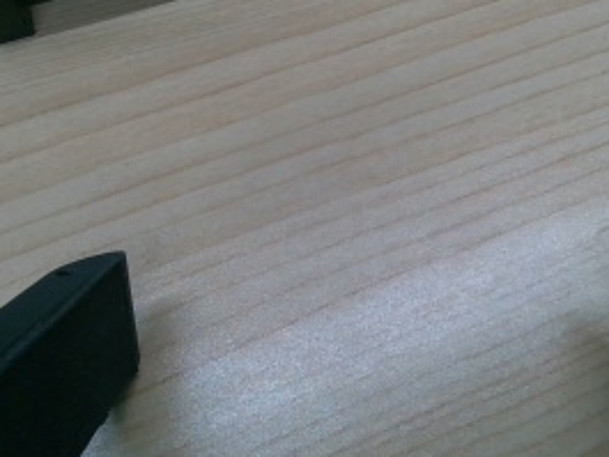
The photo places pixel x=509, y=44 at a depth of 5.3in.
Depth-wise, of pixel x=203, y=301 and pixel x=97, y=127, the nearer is pixel x=203, y=301.
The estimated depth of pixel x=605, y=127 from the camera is 4.8in.
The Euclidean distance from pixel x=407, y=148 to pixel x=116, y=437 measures 3.5in.
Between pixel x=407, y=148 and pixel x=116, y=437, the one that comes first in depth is pixel x=116, y=437.
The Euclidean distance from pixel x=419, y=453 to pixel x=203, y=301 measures 2.1in.
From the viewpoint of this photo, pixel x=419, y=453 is 3.6in away.
